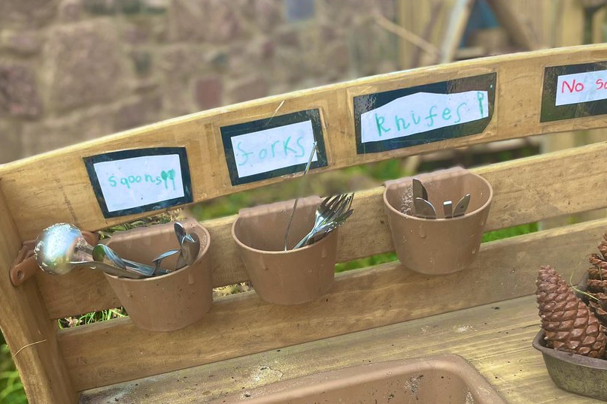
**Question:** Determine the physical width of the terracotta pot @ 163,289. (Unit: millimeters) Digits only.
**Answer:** 115

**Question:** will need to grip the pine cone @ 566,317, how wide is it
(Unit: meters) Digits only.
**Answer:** 0.050

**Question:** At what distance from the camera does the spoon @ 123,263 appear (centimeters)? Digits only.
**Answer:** 103.7

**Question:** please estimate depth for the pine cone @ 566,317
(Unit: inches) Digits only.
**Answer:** 39.8

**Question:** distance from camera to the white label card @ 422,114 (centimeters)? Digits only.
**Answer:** 111.4

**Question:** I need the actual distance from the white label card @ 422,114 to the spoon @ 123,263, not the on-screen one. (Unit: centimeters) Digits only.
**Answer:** 37.9

